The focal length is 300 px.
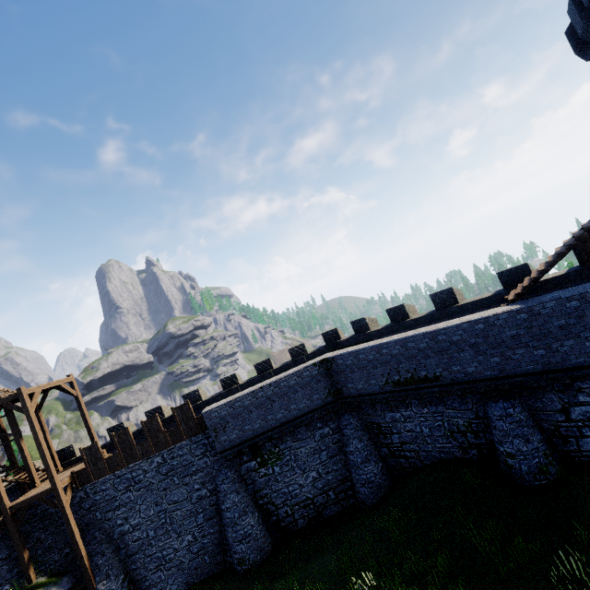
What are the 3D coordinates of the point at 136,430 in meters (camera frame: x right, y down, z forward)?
(-11.68, 9.98, 21.80)

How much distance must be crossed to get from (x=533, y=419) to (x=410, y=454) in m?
6.63

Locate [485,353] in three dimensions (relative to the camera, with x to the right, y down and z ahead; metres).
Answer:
(8.05, 2.47, 12.47)

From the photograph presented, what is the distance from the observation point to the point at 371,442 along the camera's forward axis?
57.5 feet

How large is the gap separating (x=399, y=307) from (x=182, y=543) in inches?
775

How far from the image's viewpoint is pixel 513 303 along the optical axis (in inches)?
477

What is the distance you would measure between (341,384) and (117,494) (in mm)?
15219

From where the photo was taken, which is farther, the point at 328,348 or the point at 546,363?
the point at 328,348

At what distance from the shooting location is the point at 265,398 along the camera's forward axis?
1809 centimetres

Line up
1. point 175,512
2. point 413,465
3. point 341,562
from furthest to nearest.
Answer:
1. point 175,512
2. point 413,465
3. point 341,562

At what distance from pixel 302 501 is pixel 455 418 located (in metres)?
10.6

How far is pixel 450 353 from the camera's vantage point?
13.4 m

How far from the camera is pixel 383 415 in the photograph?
17.0 metres

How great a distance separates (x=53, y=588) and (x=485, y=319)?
26.3 metres

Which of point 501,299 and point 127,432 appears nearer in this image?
point 501,299

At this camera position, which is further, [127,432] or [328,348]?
[328,348]

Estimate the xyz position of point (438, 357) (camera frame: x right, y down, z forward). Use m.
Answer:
(6.69, 2.90, 13.76)

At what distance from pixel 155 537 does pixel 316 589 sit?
11.3 meters

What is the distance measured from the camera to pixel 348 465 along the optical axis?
58.4 ft

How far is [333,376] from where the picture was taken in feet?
59.5

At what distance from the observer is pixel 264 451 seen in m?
18.1

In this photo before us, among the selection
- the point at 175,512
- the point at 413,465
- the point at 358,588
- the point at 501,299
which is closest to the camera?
the point at 358,588

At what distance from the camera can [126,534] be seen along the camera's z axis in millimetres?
17844
